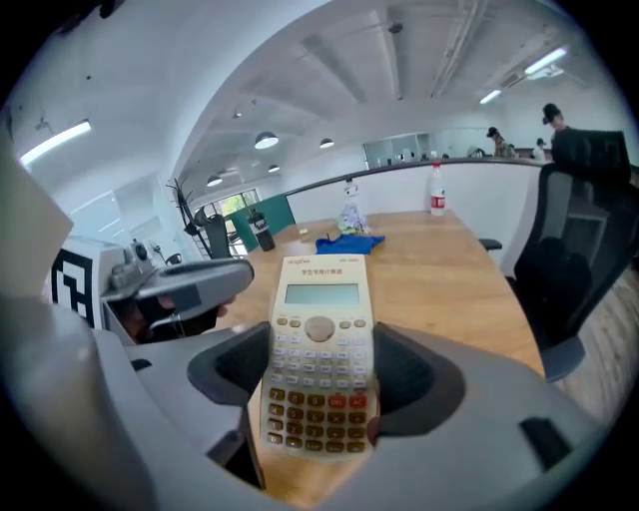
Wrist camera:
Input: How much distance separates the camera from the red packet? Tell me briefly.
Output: I don't see any red packet in this image.
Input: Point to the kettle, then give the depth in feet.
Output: I can't find the kettle in this picture.
Input: does the camera sit more than 0.3 feet from the calculator
Output: No
Input: Find the depth of pixel <436, 137>. Tell me briefly.
Output: It's about 11.1 feet away.
